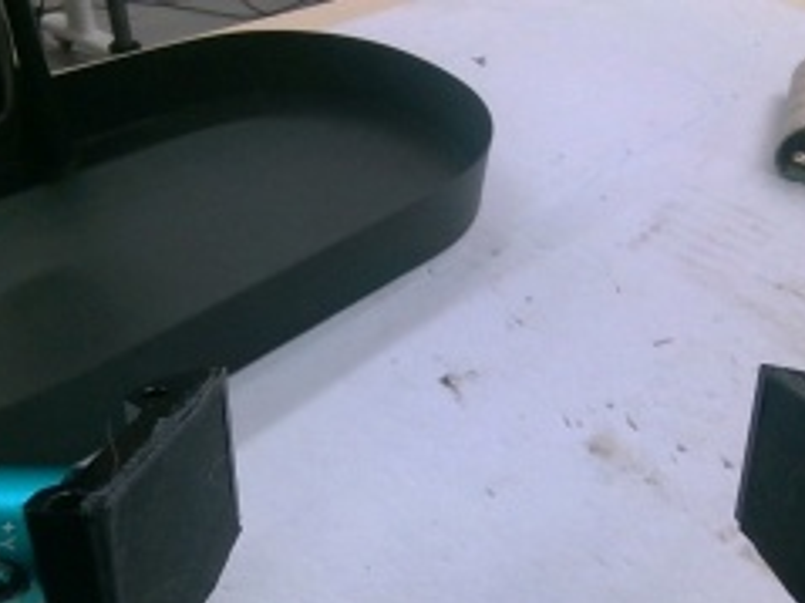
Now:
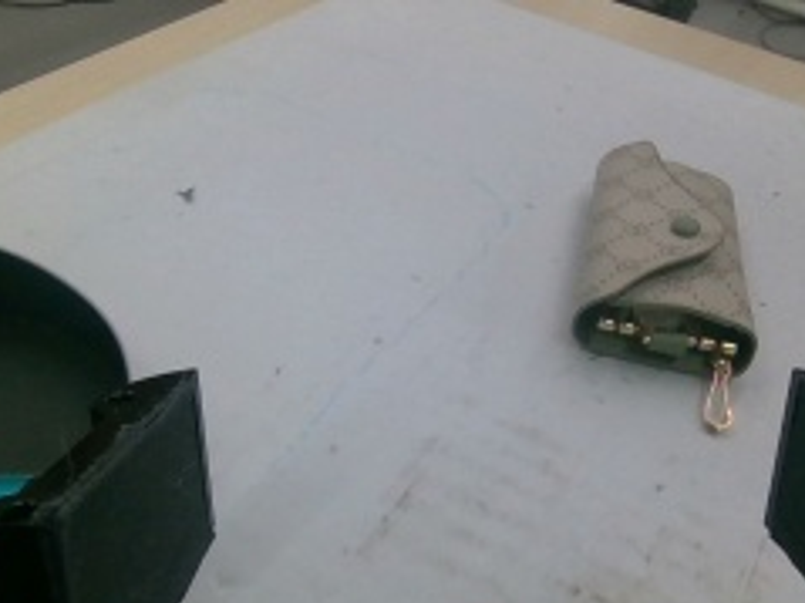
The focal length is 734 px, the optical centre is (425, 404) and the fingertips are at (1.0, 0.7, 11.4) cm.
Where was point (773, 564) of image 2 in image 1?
out of view
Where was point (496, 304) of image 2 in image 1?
[713, 144]
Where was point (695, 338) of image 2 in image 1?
out of view
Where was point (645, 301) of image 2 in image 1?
out of view
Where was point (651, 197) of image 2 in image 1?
out of view
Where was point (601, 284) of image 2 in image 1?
[803, 120]
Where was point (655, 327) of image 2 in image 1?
out of view
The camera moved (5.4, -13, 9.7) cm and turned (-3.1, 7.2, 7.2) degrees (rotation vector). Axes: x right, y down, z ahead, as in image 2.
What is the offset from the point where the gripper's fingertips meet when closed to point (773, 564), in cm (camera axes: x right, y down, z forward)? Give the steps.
Same point in image 1: out of view, so can't triangulate
Estimated depth: about 21.6 cm
Right of the camera = (x - centre x) * depth / focal length = (773 - 425) * 21.6 / 734 = 10.2 cm
Down from the camera = (y - centre y) * depth / focal length = (564 - 404) * 21.6 / 734 = 4.7 cm
From the fingertips = (right, down, depth) - fingertips = (10.2, 4.7, 21.6) - (1.0, 0.7, 11.4) = (9.2, 4.0, 10.2) cm
Between the fingers? no
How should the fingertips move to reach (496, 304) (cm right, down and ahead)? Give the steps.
Same point in image 1: (713, 144)
Lens distortion: small
Corrected for the turn = (713, 144) rotated by (3.1, -7.2, -7.2) degrees = (580, 81)
Shift in y = 81 - 304 = -223 px
Pixels from centre = 81 - 404 = -323 px
Depth = (focal length * move down - pixels from centre * move ahead) / shift = (734 * (-13) - (-323) * 9.7) / (-223) = (-9542 - (-3133.1)) / (-223) = -6408.9 / (-223) = 28.7 cm
Right of the camera = (x - centre x) * depth / focal length = (496 - 425) * 28.7 / 734 = 2.8 cm
Down from the camera = (y - centre y) * depth / focal length = (304 - 404) * 28.7 / 734 = -3.9 cm
From the fingertips = (right, down, depth) - fingertips = (2.8, -3.9, 28.7) - (1.0, 0.7, 11.4) = (1.8, -4.6, 17.3) cm
Between the fingers? no
